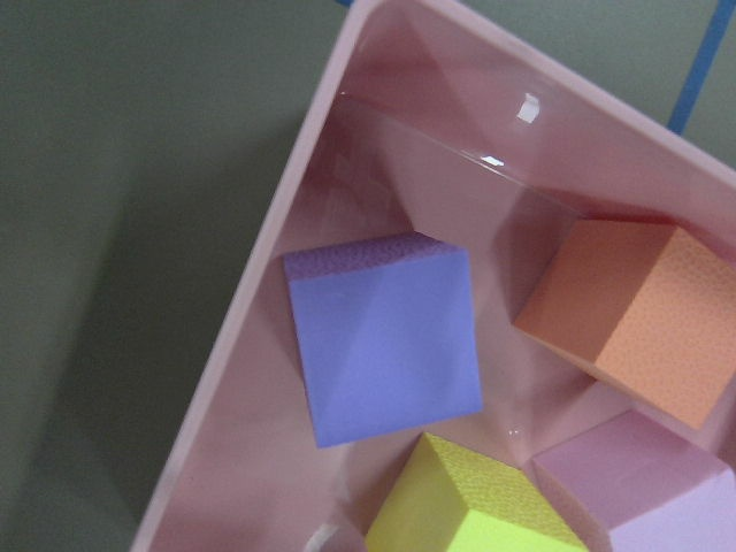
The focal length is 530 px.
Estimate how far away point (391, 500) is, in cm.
26.0
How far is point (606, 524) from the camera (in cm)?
22.9
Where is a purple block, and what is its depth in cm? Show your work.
Location: (382, 305)
Opposite edges: (300, 351), (473, 320)
Span in the image = √((473 - 300)² + (351 - 320)²) = 176 px
True span ≈ 6.1 cm
Distance from the camera = focal length · true span / span in the image = 530 · 6.1 / 176 = 18.4 cm
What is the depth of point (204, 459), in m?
0.241
